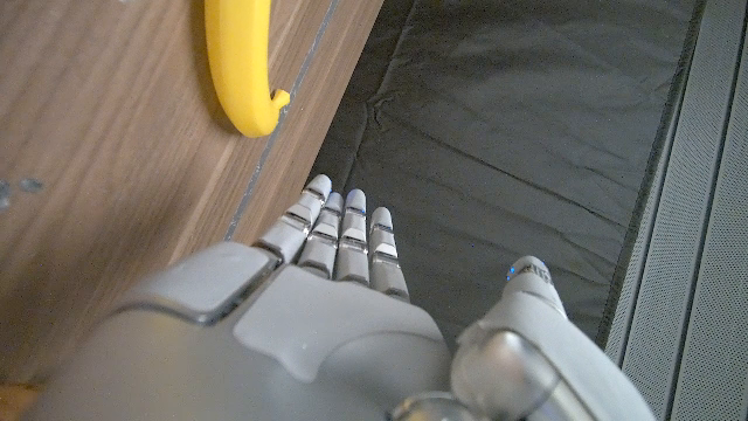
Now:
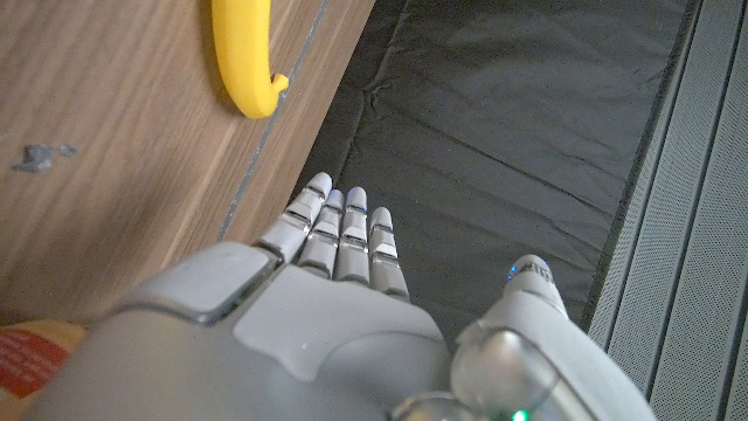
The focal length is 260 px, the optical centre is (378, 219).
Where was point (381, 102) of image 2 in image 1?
[385, 115]
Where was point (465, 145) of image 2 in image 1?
[471, 157]
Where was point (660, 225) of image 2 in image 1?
[673, 234]
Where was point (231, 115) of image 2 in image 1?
[228, 134]
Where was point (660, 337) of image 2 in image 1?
[679, 352]
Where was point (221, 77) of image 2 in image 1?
[216, 96]
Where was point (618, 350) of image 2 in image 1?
[634, 366]
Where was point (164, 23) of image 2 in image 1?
[149, 39]
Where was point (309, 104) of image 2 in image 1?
[311, 119]
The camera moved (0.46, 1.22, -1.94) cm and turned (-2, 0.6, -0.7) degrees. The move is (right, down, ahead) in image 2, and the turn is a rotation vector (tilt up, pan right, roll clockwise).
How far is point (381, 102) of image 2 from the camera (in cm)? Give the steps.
Same point in image 1: (385, 115)
Lens distortion: small, but non-square pixels can throw off triangulation
Depth ≈ 63.6 cm
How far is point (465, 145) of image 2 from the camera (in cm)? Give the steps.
Same point in image 1: (471, 157)
Lens distortion: small
Corrected for the turn = (471, 157) rotated by (2, -0.6, 0.7) degrees = (470, 149)
Parallax in x = 470 − 465 = 5 px, too small to triangulate
Depth ≈ 66.7 cm
